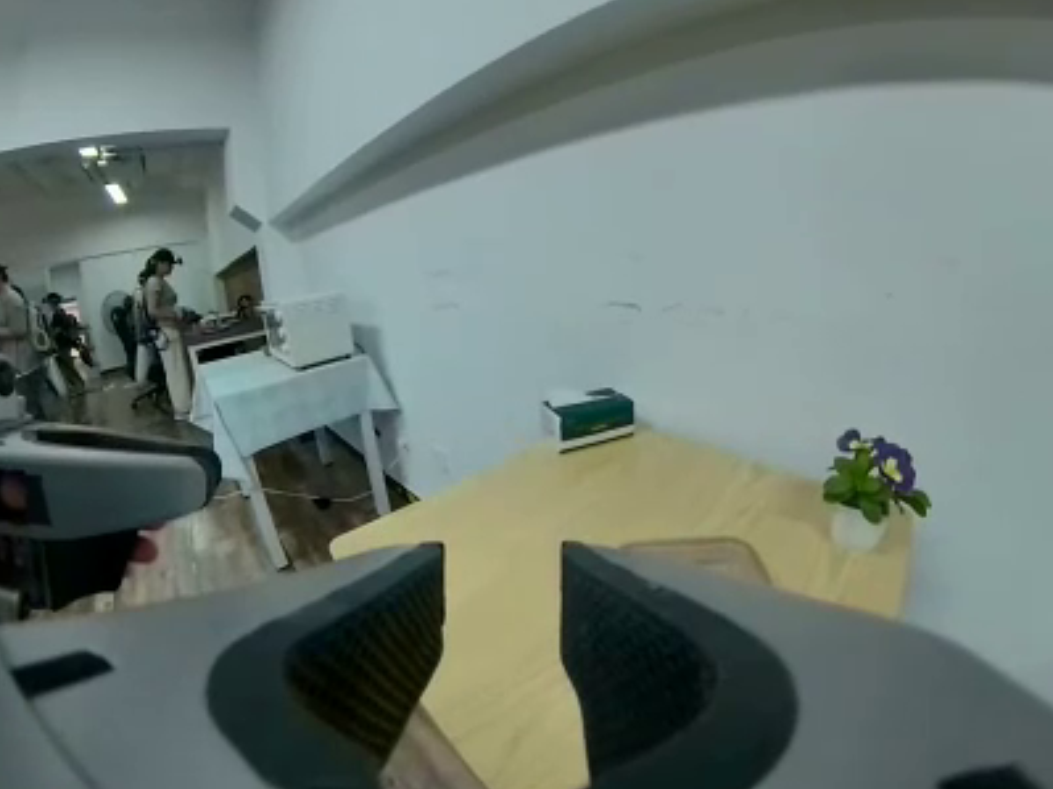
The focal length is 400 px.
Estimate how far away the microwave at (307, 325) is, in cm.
147.8
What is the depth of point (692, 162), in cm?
60.2
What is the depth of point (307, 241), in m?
2.130
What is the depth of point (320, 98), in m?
1.308
